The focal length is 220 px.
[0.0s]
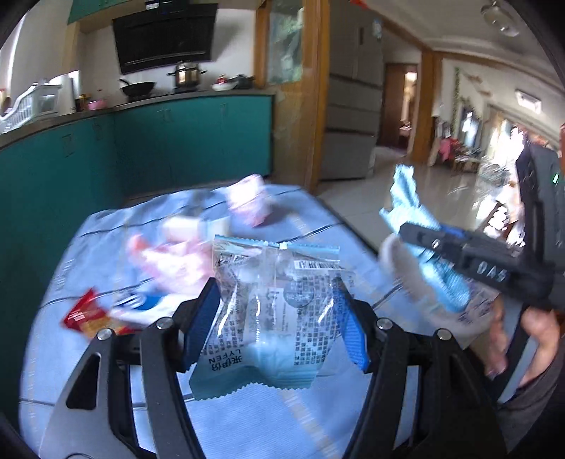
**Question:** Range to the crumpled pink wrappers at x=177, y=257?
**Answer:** 214 millimeters.

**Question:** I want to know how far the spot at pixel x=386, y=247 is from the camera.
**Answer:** 362 millimeters.

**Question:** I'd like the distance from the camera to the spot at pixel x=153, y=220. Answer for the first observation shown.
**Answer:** 383 millimeters.

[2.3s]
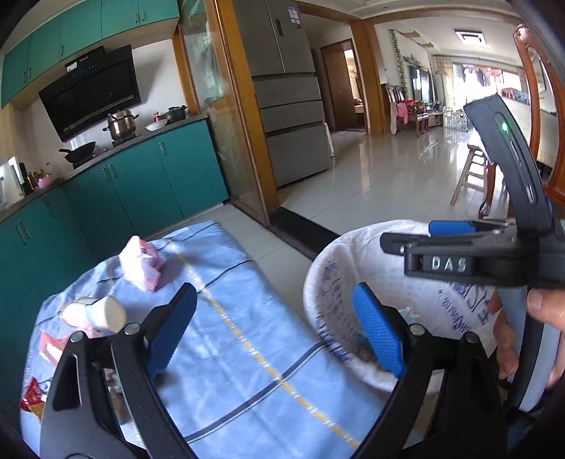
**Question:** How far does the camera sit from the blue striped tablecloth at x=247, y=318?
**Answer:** 224 millimeters.

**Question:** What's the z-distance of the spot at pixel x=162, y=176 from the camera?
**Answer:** 1479 millimeters.

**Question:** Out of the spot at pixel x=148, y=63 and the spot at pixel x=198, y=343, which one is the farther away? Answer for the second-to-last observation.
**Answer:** The spot at pixel x=148, y=63.

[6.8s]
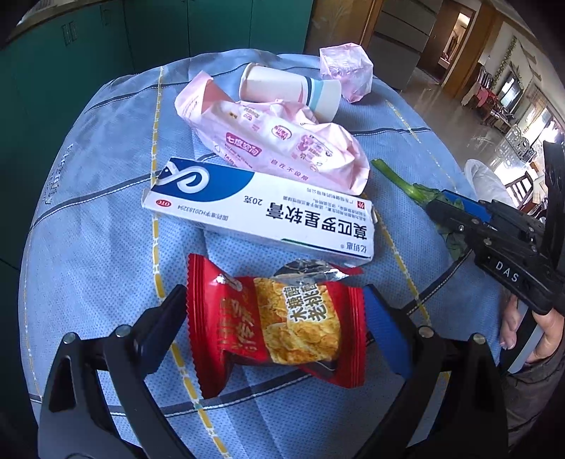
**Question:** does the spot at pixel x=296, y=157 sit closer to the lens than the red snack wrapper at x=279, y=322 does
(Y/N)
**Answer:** N.

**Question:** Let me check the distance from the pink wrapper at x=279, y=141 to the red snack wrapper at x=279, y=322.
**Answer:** 98 millimeters.

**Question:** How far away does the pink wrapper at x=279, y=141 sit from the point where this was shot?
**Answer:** 122 millimeters.

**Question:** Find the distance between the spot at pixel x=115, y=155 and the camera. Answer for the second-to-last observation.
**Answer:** 1219 millimeters.

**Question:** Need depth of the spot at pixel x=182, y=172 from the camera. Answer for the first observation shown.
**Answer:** 1615 millimeters.

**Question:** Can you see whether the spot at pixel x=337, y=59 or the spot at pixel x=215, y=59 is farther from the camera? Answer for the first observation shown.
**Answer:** The spot at pixel x=215, y=59.

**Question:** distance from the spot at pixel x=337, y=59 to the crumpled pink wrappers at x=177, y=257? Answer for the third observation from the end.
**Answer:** 1926 millimeters.

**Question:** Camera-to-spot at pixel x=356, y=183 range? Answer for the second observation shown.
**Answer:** 1745 millimeters.

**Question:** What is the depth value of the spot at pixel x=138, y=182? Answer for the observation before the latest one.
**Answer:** 1388 millimeters.

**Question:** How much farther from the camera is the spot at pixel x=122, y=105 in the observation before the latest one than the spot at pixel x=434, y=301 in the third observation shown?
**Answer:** 1265 millimeters.

